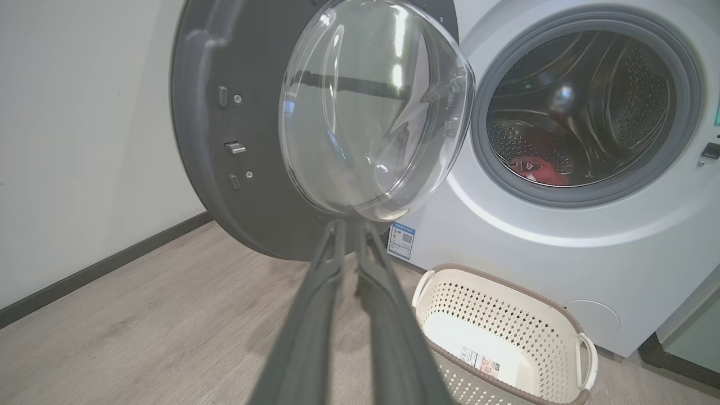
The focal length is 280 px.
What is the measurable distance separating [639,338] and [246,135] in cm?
82.4

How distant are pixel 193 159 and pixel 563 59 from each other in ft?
2.80

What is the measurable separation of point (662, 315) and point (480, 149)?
0.47m

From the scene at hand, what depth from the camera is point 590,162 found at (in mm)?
758

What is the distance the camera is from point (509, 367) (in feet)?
1.88

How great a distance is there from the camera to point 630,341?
0.55 meters

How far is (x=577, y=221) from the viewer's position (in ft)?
1.75

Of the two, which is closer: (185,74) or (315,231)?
(185,74)

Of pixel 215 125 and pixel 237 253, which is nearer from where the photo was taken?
pixel 215 125

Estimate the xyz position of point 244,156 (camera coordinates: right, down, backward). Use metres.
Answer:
(-0.116, -0.039, -0.282)

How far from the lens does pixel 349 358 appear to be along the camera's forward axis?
59.0cm

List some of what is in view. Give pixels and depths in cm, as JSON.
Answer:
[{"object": "open door", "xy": [259, 214], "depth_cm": 32.3}, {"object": "clothes", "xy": [534, 169], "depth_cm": 67.3}, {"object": "basket", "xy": [489, 277], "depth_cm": 60.1}]

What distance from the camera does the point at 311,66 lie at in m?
0.28

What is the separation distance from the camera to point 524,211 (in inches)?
22.89

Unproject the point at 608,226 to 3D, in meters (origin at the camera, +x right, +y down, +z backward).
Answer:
(0.469, 0.062, -0.504)

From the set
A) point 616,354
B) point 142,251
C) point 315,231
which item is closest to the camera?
point 315,231

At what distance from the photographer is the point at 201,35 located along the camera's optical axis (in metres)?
0.22

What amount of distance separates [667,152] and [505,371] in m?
0.50
